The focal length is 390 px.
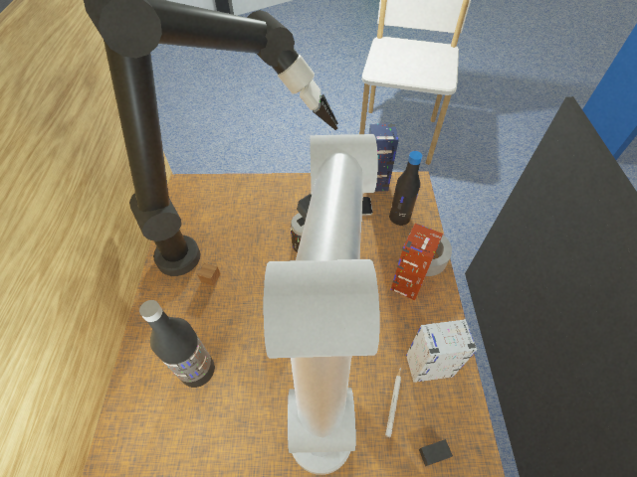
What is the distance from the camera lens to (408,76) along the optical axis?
1.856 m

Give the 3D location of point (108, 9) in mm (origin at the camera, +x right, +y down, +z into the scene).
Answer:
(-285, -312, 535)

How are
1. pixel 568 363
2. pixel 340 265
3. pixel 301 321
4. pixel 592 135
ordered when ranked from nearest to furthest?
1. pixel 301 321
2. pixel 340 265
3. pixel 592 135
4. pixel 568 363

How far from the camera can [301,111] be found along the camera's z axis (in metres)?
2.443

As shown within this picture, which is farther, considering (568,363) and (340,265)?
(568,363)

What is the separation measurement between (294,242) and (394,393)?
42.8 cm

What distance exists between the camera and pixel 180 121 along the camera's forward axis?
7.838ft

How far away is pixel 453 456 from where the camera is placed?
0.763 metres

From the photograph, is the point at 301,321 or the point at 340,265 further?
the point at 340,265

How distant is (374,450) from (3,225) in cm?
73.9

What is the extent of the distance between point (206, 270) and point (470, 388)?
0.659 meters

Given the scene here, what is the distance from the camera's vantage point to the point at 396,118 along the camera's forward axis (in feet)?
7.872

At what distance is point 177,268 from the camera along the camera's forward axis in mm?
979

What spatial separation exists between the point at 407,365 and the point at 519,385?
0.652 m

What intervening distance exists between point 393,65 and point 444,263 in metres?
1.308

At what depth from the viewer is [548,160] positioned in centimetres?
110.8

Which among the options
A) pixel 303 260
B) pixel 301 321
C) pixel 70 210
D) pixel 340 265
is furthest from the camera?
pixel 70 210

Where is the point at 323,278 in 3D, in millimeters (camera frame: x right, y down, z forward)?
(5, 37, 359)

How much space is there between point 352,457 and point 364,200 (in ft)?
2.172

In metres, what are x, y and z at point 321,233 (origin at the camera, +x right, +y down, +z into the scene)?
(0.004, -0.006, 0.434)

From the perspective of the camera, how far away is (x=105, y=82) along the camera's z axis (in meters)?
0.843

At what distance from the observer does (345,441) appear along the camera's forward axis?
1.953 ft

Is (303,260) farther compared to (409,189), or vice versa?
(409,189)
